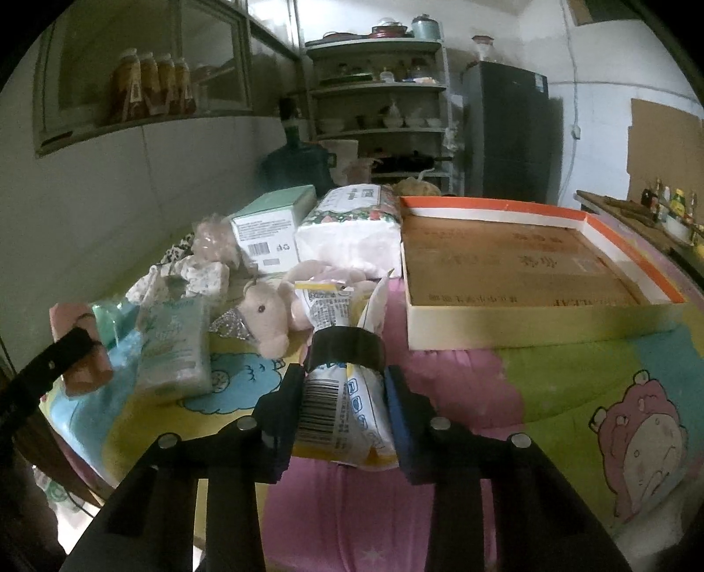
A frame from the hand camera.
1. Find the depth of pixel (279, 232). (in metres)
0.230 metres
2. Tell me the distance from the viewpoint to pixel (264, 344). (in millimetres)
162 millimetres
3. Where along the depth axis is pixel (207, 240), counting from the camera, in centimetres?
23.1 centimetres
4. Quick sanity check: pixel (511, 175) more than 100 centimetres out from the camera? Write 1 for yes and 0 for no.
1
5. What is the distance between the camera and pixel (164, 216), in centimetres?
46.3 centimetres
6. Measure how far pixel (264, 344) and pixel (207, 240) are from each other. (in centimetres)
13.6 centimetres
